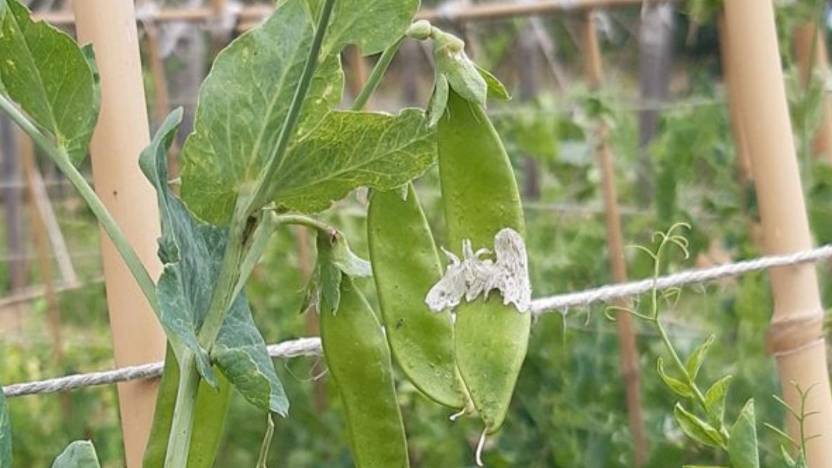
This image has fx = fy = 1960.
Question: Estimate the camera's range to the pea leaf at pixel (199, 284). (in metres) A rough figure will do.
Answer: 0.44 meters

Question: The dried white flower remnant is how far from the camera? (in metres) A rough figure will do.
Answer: 0.45 meters

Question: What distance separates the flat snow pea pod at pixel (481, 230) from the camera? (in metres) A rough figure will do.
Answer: 0.45 meters

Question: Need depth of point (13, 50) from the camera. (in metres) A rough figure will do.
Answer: 0.43 meters

